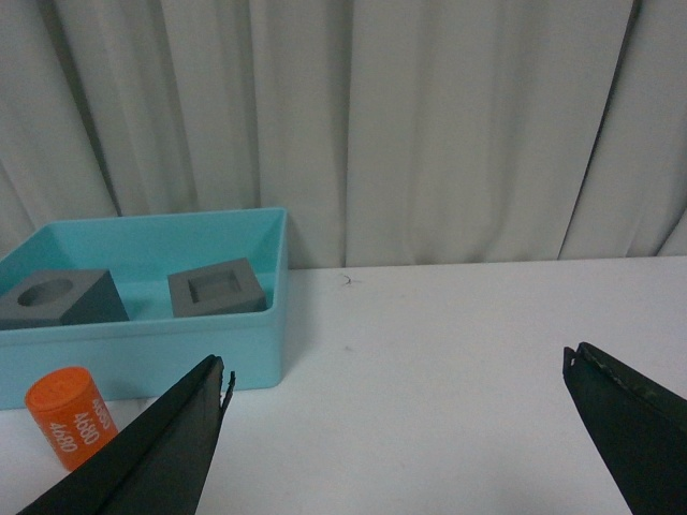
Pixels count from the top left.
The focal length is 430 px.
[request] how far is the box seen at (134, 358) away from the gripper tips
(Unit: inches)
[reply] About 14.4 inches.
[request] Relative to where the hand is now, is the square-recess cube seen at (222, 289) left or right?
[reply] Left.
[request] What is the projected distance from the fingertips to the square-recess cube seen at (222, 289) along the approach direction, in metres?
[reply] About 0.311 metres.
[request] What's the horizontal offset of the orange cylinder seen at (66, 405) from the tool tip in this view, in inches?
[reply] 8.7 inches to the left.
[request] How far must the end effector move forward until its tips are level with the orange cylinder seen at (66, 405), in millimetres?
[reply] About 149 millimetres.
